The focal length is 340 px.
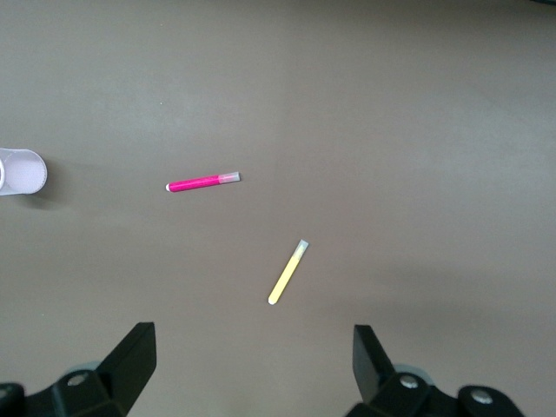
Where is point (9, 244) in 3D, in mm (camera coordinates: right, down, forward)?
(-516, 66, 635)

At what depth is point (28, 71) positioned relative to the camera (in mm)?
600

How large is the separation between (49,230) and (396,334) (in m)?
0.681

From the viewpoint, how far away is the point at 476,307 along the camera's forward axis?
0.612 metres

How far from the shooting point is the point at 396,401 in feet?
0.313

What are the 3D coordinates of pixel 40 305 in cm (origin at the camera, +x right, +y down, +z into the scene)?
(-46.5, 18.5, 64.6)

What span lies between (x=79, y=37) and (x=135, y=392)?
66.6cm

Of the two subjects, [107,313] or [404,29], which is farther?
[107,313]

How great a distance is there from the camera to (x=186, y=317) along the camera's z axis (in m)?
0.637

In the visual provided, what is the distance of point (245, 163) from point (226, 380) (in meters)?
0.416

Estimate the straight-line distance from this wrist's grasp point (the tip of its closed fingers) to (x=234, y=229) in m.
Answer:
0.458

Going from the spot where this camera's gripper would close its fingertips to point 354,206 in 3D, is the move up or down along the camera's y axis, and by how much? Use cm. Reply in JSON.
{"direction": "up", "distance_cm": 6.6}

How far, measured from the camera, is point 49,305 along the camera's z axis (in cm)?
64.5

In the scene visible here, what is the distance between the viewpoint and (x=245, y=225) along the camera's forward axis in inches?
24.18

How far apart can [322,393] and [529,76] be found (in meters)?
0.677

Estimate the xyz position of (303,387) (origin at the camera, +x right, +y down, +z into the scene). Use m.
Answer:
(0.045, 0.342, 0.642)

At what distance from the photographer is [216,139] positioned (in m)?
0.600

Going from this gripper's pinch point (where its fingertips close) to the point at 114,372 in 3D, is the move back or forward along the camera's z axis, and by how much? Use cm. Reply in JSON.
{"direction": "back", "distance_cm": 5.1}

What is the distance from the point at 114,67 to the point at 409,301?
0.680m

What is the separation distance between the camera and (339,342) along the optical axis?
63.0 cm

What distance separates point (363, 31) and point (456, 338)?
1.889 feet

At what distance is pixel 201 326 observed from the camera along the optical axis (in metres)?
0.637

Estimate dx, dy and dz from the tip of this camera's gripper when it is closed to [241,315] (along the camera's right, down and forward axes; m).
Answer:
(-0.063, 0.140, 0.468)

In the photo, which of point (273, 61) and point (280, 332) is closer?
point (273, 61)
